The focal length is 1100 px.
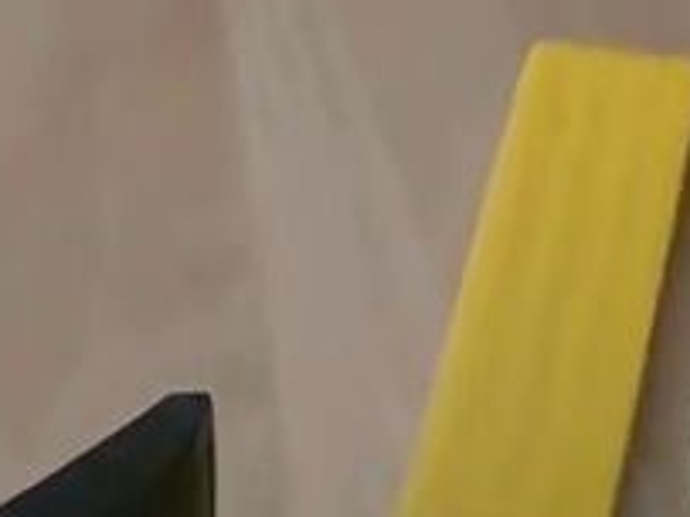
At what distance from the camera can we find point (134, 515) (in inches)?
3.12

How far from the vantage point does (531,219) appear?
14.1 centimetres

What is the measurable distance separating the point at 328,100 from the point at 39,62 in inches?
2.04

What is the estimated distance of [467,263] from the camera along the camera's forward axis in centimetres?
14.0

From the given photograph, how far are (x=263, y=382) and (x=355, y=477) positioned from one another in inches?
0.75

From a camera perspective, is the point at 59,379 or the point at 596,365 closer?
the point at 596,365

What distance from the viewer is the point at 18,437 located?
0.514 ft

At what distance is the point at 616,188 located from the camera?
0.141 m

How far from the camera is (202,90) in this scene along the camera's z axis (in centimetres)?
17.7

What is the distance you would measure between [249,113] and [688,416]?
80 millimetres

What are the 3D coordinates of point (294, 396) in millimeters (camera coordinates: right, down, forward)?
(-7, 19, 151)

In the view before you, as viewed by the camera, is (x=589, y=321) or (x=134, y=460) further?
(x=589, y=321)

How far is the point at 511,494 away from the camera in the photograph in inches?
4.96

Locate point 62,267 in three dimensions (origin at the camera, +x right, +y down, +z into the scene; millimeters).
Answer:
(-43, 1, 168)

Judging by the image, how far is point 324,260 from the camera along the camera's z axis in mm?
159

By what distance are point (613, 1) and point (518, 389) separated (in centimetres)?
7.0

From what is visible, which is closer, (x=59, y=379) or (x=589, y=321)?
(x=589, y=321)
